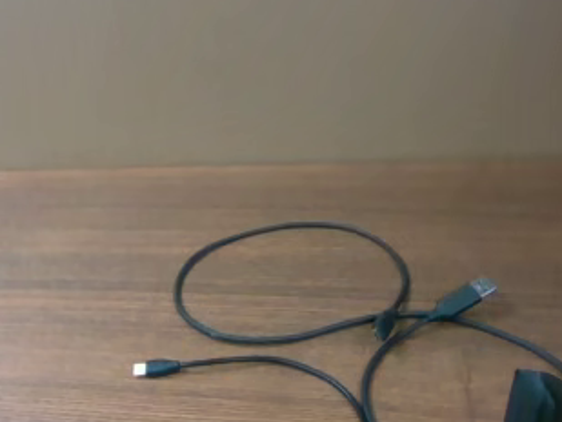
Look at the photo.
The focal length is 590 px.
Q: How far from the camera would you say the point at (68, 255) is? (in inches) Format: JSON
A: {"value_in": 19.6}
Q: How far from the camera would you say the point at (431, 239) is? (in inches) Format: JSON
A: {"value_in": 19.2}
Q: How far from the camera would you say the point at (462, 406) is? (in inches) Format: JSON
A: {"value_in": 13.2}
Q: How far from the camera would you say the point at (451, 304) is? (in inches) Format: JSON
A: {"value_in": 15.4}
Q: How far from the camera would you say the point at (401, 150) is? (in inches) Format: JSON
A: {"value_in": 24.7}
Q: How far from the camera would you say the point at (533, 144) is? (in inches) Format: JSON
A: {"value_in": 24.2}
